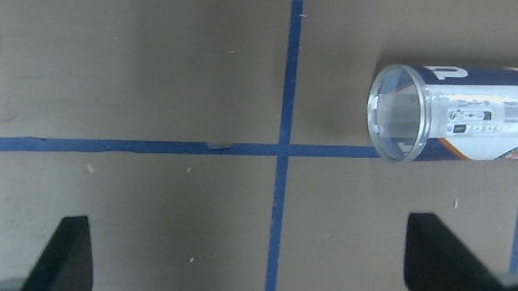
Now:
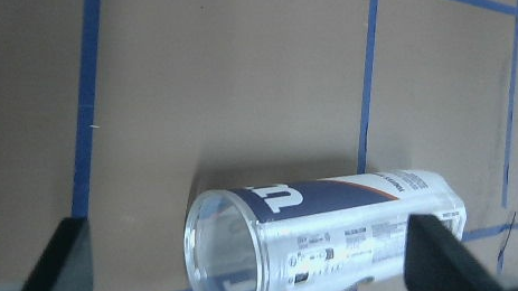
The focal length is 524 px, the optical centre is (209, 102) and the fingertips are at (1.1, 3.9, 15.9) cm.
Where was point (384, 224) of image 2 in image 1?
out of view
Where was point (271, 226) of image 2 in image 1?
[435, 87]
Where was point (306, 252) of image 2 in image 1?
[464, 110]
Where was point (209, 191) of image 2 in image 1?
[390, 66]
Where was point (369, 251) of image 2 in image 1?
out of view
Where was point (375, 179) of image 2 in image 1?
out of view
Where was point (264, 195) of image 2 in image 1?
[434, 69]
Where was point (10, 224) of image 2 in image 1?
[244, 77]
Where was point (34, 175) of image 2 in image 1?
[260, 46]
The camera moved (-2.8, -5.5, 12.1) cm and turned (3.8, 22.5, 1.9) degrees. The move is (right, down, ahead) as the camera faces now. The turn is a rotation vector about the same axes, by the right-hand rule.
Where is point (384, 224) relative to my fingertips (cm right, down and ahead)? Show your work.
Match in image 1: out of view, so can't triangulate
Depth by eye: about 33.7 cm
Right of the camera = (x - centre x) * depth / focal length = (384 - 209) * 33.7 / 524 = 11.3 cm
Down from the camera = (y - centre y) * depth / focal length = (224 - 102) * 33.7 / 524 = 7.8 cm
From the fingertips = (right, down, depth) - fingertips = (11.3, 7.8, 33.7) - (1.1, 3.9, 15.9) = (10.2, 3.9, 17.8) cm
Is that point where the fingertips would close? no
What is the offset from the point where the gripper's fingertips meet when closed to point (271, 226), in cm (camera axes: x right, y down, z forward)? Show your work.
Match in image 1: (435, 87)
Lens distortion: small
Without the rotation = (435, 87) rotated by (-3.8, -22.5, -1.9) degrees = (217, 118)
Shift in y = 118 - 226 = -108 px
Pixels from centre = 118 - 102 = 16 px
Depth = (focal length * move down - pixels from centre * move ahead) / shift = (524 * (-5.5) - 16 * 12.1) / (-108) = (-2882 - 193.6) / (-108) = -3075.6 / (-108) = 28.5 cm
Right of the camera = (x - centre x) * depth / focal length = (271 - 209) * 28.5 / 524 = 3.4 cm
Down from the camera = (y - centre y) * depth / focal length = (226 - 102) * 28.5 / 524 = 6.7 cm
From the fingertips = (right, down, depth) - fingertips = (3.4, 6.7, 28.5) - (1.1, 3.9, 15.9) = (2.3, 2.8, 12.6) cm
Is that point where the fingertips would close? no
